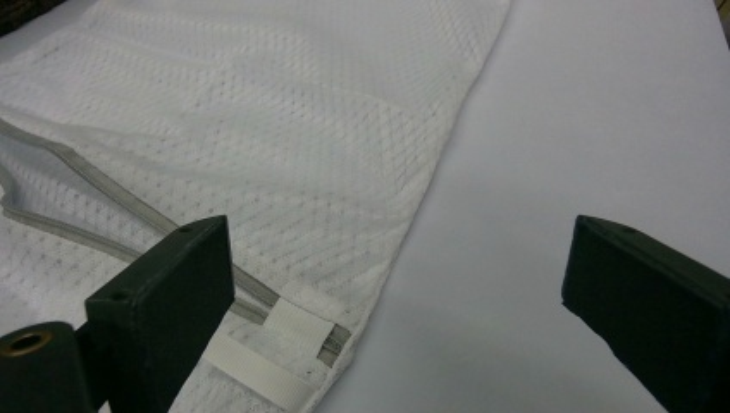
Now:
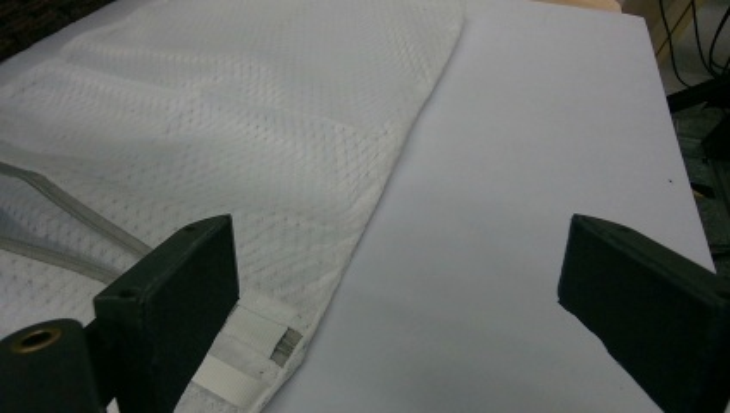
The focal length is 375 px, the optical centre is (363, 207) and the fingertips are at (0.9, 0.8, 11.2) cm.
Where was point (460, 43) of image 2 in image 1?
[509, 19]
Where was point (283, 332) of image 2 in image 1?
[330, 329]
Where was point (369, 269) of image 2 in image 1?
[420, 262]
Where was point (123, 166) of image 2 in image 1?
[152, 140]
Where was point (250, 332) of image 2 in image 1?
[294, 328]
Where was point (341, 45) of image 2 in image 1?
[381, 17]
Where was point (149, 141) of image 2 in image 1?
[179, 115]
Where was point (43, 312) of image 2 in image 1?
[73, 294]
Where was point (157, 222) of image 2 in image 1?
[192, 203]
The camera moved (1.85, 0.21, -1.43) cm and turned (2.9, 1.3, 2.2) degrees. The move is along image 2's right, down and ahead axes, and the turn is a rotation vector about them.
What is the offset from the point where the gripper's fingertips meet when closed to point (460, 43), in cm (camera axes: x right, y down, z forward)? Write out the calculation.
Same point in image 1: (509, 19)
Lens distortion: small
Corrected for the turn = (509, 19) rotated by (-2.9, -1.3, -2.2) degrees = (489, 39)
Disparity in x = 489 - 460 = 29 px
Pixels from centre = 489 - 363 = 126 px
Depth = (focal length * move right - pixels from centre * move ahead) / disparity = (375 * 1.85 - 126 * (-1.43)) / 29 = (693.75 - (-180.18)) / 29 = 873.93 / 29 = 30.1 cm
Right of the camera = (x - centre x) * depth / focal length = (460 - 363) * 30.1 / 375 = 7.8 cm
Down from the camera = (y - centre y) * depth / focal length = (43 - 207) * 30.1 / 375 = -13.2 cm
Offset = (right, down, depth) - fingertips = (7.8, -13.2, 30.1) - (0.9, 0.8, 11.2) = (6.9, -14.0, 18.9) cm
If I closed now, would that point be between the fingertips? no
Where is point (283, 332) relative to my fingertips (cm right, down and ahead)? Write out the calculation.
Same point in image 1: (330, 329)
Lens distortion: small
Corrected for the turn = (330, 329) rotated by (-2.9, -1.3, -2.2) degrees = (326, 352)
Disparity in x = 326 - 283 = 43 px
Pixels from centre = 326 - 363 = -37 px
Depth = (focal length * move right - pixels from centre * move ahead) / disparity = (375 * 1.85 - (-37) * (-1.43)) / 43 = (693.75 - 52.91) / 43 = 640.84 / 43 = 14.9 cm
Right of the camera = (x - centre x) * depth / focal length = (283 - 363) * 14.9 / 375 = -3.2 cm
Down from the camera = (y - centre y) * depth / focal length = (332 - 207) * 14.9 / 375 = 5.0 cm
Offset = (right, down, depth) - fingertips = (-3.2, 5.0, 14.9) - (0.9, 0.8, 11.2) = (-4.1, 4.2, 3.7) cm
If I closed now, would that point be between the fingertips? no
